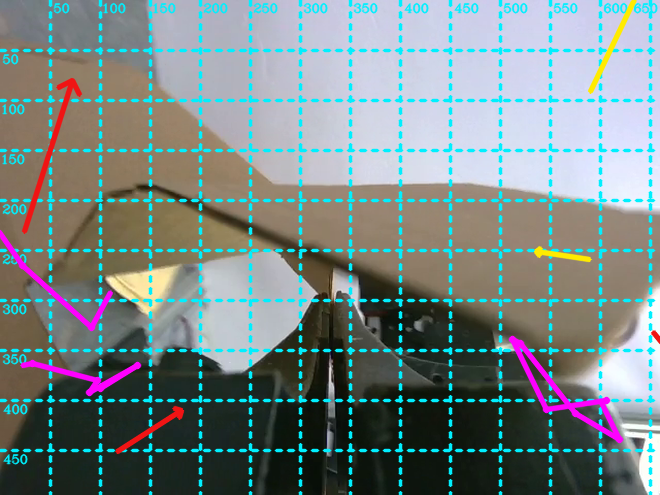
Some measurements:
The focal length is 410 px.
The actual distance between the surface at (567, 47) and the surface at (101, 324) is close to 75 centimetres.
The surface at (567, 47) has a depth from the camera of 58 centimetres.
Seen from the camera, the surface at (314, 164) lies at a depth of 69 centimetres.
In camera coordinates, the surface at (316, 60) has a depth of 64 centimetres.
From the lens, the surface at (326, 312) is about 12 centimetres away.
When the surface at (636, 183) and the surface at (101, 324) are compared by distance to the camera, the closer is the surface at (101, 324).
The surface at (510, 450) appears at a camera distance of 3 centimetres.
